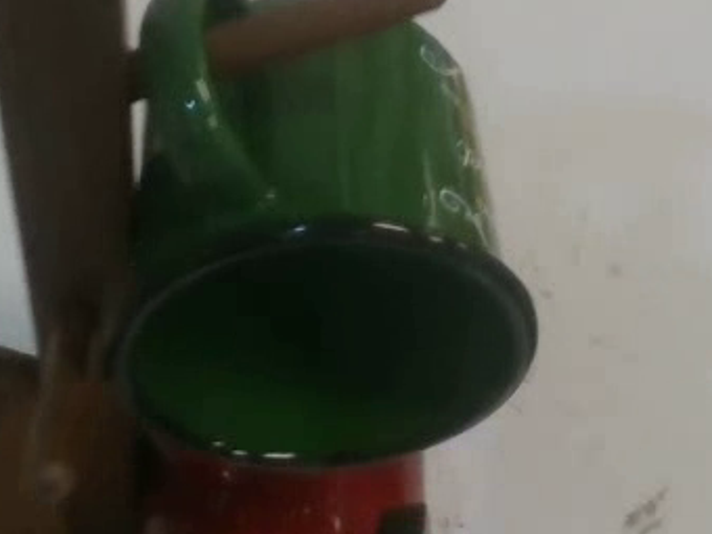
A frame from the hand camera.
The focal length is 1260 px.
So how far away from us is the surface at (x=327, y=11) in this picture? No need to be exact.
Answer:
The surface at (x=327, y=11) lies at roughly 23 centimetres from the camera.
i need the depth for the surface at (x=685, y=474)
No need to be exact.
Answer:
Judging by eye, the surface at (x=685, y=474) is 51 centimetres from the camera.
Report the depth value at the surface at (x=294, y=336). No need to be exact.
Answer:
The distance between the lens and the surface at (x=294, y=336) is 30 centimetres.
